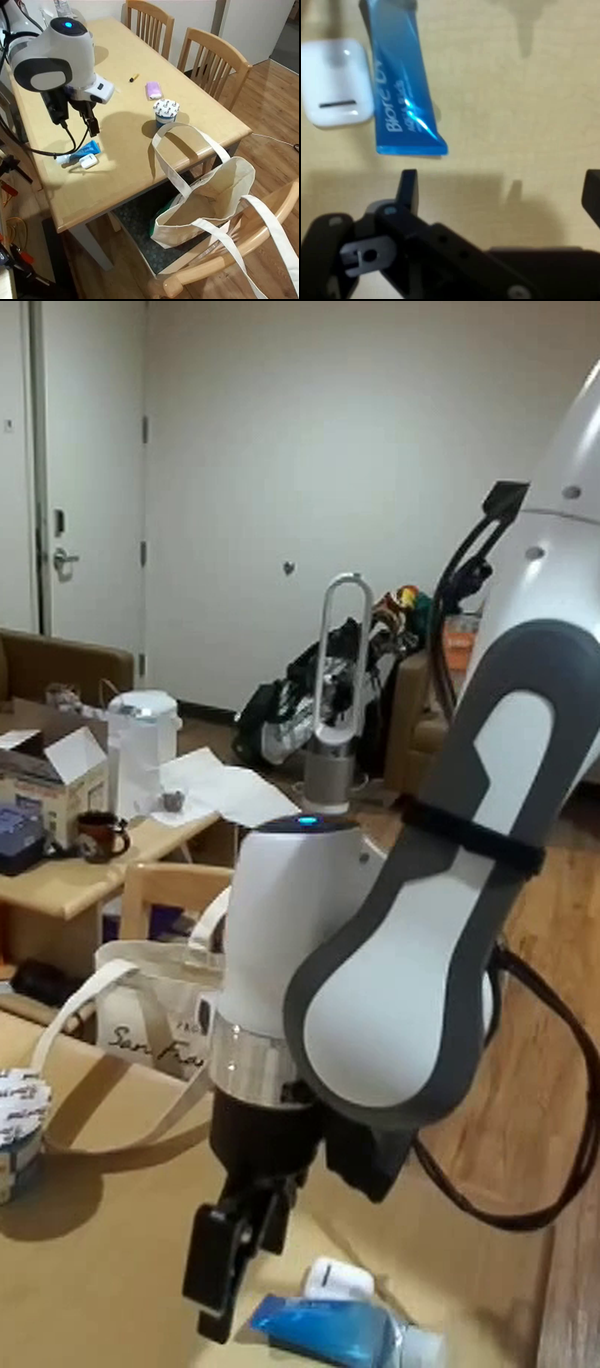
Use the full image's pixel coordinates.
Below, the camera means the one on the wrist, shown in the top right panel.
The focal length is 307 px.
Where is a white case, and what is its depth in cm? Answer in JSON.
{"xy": [332, 84], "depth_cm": 18.9}
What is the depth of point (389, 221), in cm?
10.8
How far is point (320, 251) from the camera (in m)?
0.09
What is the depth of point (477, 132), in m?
0.24
